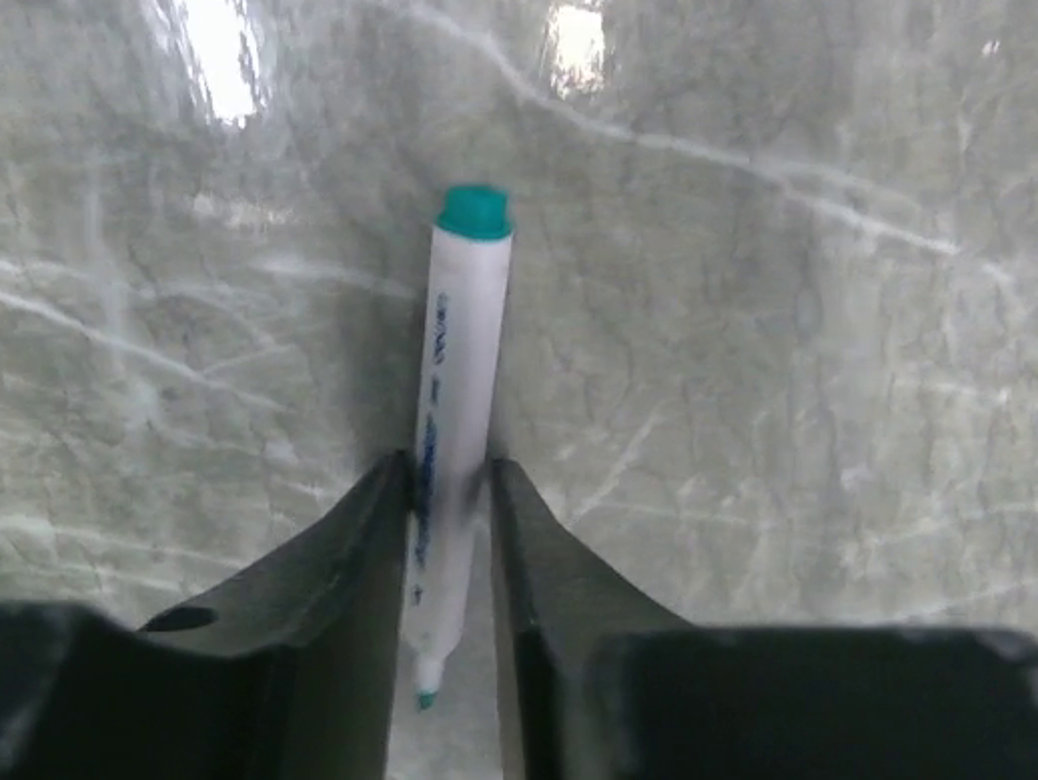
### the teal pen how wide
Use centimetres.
around 1.3 cm

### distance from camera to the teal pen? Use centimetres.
around 13.2 cm

